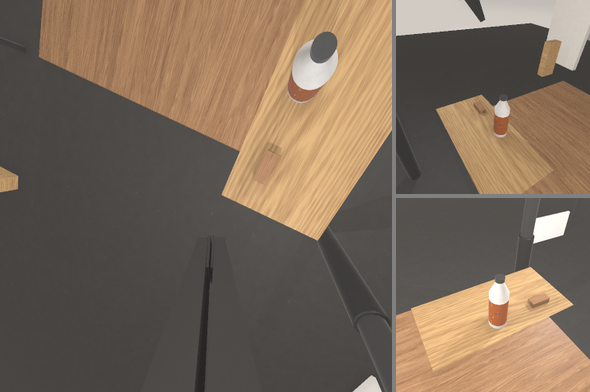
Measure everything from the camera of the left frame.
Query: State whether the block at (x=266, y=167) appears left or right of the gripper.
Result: right
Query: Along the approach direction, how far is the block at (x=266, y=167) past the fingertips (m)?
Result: ~0.352 meters
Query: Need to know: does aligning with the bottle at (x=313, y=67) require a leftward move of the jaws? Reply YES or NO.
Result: NO
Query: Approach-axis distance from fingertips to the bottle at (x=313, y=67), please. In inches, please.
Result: ~11.1 inches
